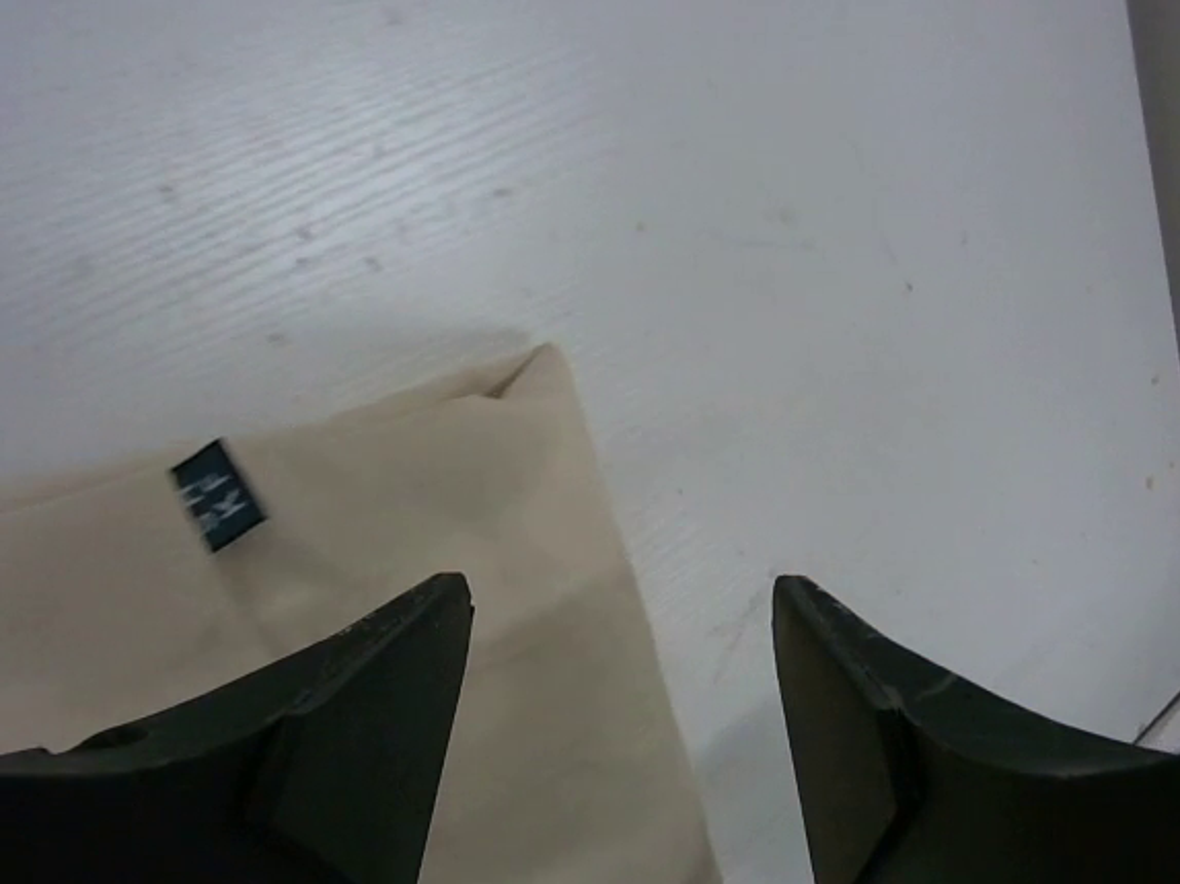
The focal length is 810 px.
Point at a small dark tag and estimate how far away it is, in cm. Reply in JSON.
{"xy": [216, 494], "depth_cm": 18.3}
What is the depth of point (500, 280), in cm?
23.6
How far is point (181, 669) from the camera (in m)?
0.186
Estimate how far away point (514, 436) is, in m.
0.244
